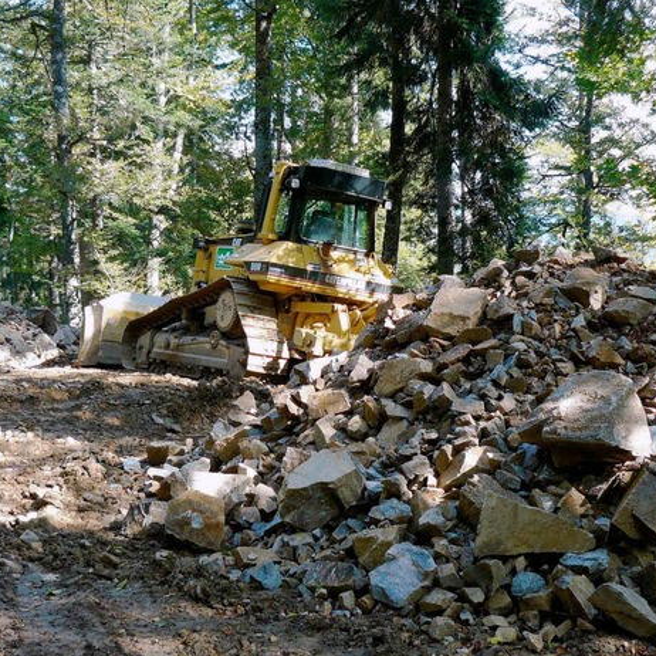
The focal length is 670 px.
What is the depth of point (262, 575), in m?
3.572
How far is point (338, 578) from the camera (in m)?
3.426
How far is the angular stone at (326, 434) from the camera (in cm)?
476.2
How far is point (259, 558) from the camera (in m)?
3.740
